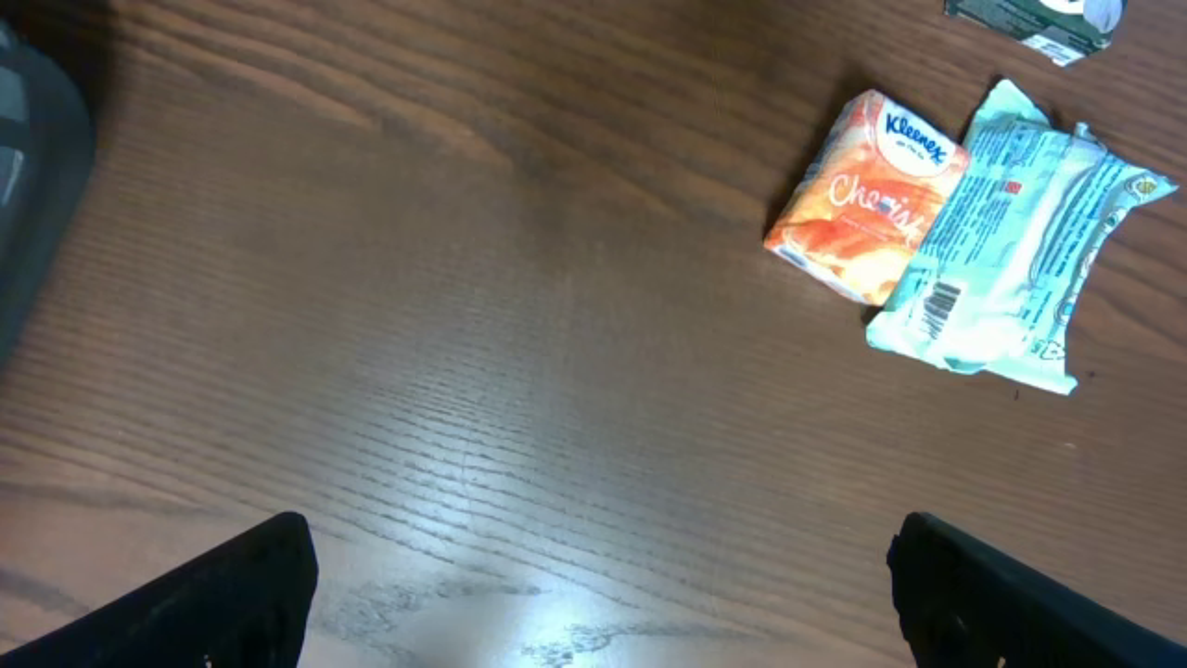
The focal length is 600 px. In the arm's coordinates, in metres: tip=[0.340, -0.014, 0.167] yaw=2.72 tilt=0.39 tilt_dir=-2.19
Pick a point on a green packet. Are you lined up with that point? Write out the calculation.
Green packet: at (974, 318)
Going straight down, the gripper lands at: (562, 383)
Gap right in the image ≈ 0.170 m
Gap up in the image ≈ 0.032 m
Image right, in the arm's axes = (cos(yaw), sin(yaw)) = (cos(2.72), sin(2.72)) = (-0.912, 0.409)
Image up, in the arm's axes = (-sin(yaw), cos(yaw)) = (-0.409, -0.912)
Move = gap right · image right + gap up · image up = 0.170 · (-0.912, 0.409) + 0.032 · (-0.409, -0.912) = (-0.168, 0.040) m
Target = tip + move = (0.340, -0.014) + (-0.168, 0.040) = (0.172, 0.026) m
Distance to move = √((-0.168)² + 0.040²) = 0.173 m
Lined up (within 0.02 m)? 0.173 ≥ 0.02, so no
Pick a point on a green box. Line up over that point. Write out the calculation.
Green box: at (1065, 28)
Going straight down, the gripper lands at: (562, 383)
Gap right in the image ≈ 0.207 m
Gap up in the image ≈ 0.153 m
Image right, in the arm's axes = (cos(yaw), sin(yaw)) = (cos(2.72), sin(2.72)) = (-0.912, 0.409)
Image up, in the arm's axes = (-sin(yaw), cos(yaw)) = (-0.409, -0.912)
Move = gap right · image right + gap up · image up = 0.207 · (-0.912, 0.409) + 0.153 · (-0.409, -0.912) = (-0.251, -0.055) m
Target = tip + move = (0.340, -0.014) + (-0.251, -0.055) = (0.089, -0.069) m
Distance to move = √((-0.251)² + (-0.055)²) = 0.257 m
Lined up before the move (within 0.02 m)? 0.257 ≥ 0.02, so no
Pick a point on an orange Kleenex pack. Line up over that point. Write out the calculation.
Orange Kleenex pack: at (876, 188)
Going straight down, the gripper lands at: (562, 383)
Gap right in the image ≈ 0.123 m
Gap up in the image ≈ 0.084 m
Image right, in the arm's axes = (cos(yaw), sin(yaw)) = (cos(2.72), sin(2.72)) = (-0.912, 0.409)
Image up, in the arm's axes = (-sin(yaw), cos(yaw)) = (-0.409, -0.912)
Move = gap right · image right + gap up · image up = 0.123 · (-0.912, 0.409) + 0.084 · (-0.409, -0.912) = (-0.147, -0.026) m
Target = tip + move = (0.340, -0.014) + (-0.147, -0.026) = (0.193, -0.040) m
Distance to move = √((-0.147)² + (-0.026)²) = 0.149 m
Lined up before the move (within 0.02 m)? 0.149 ≥ 0.02, so no
